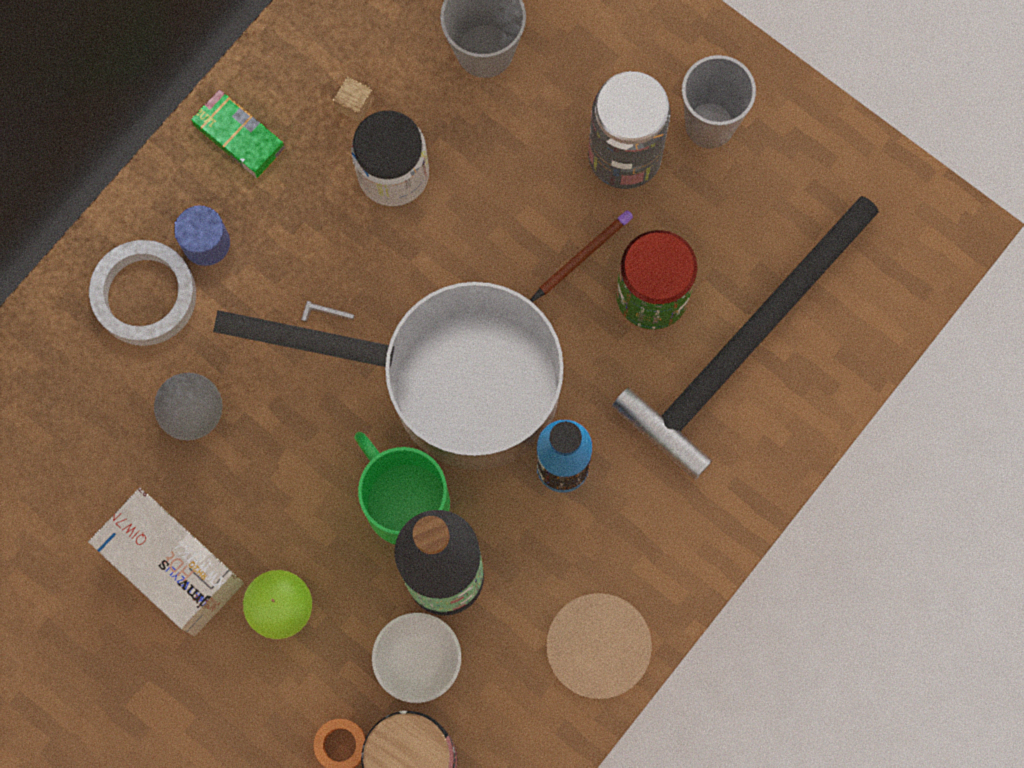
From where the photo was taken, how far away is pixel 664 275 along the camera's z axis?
75.44 inches

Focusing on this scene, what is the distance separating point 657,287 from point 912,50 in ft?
3.436

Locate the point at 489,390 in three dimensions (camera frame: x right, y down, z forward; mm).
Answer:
(-23, 7, 2002)

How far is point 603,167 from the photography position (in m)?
2.004

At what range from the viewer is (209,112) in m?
2.047

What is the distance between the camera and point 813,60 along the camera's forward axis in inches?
110.04

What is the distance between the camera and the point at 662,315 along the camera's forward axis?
1.959 metres

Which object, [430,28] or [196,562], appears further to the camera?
[430,28]

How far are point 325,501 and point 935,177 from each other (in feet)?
2.309

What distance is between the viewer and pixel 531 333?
6.608 feet

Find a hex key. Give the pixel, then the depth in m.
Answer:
[324, 310], 2.019 m

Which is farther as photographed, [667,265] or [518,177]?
[518,177]

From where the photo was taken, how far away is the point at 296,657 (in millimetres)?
1951

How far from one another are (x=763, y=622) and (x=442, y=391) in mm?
803

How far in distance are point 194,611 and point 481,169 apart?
539mm

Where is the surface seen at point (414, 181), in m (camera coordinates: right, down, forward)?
(-0.097, -0.202, 1.995)

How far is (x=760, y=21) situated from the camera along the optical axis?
2.808 metres
